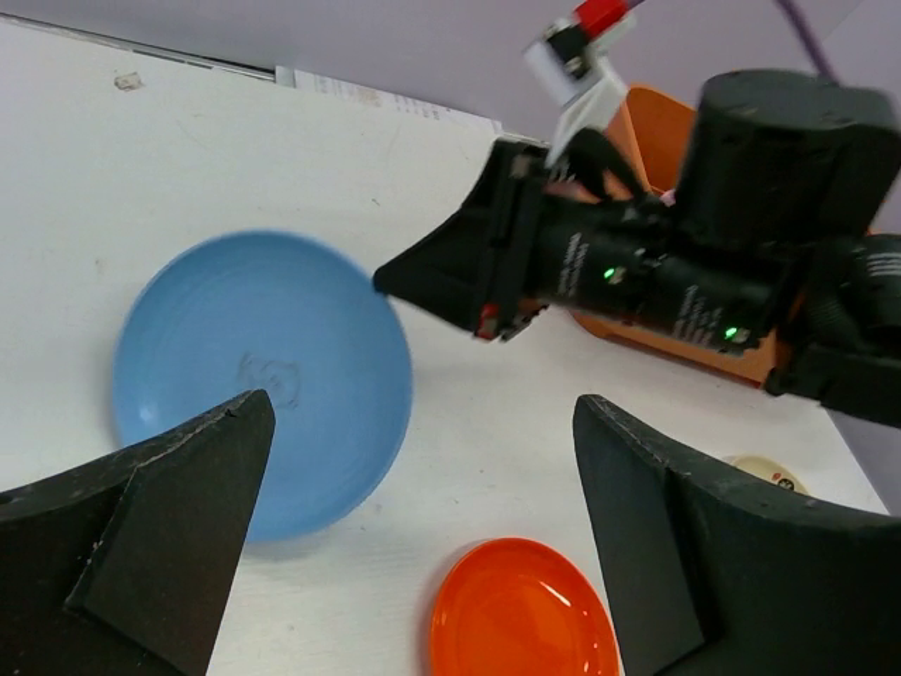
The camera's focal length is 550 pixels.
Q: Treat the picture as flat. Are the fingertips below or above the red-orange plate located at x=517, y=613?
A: In the picture, the fingertips are above the red-orange plate located at x=517, y=613.
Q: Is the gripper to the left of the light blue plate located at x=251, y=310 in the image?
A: nope
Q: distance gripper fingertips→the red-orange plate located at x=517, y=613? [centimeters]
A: About 32.4 cm from the red-orange plate located at x=517, y=613.
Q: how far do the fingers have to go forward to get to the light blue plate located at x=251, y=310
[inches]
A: 6.6 in from the fingertips.
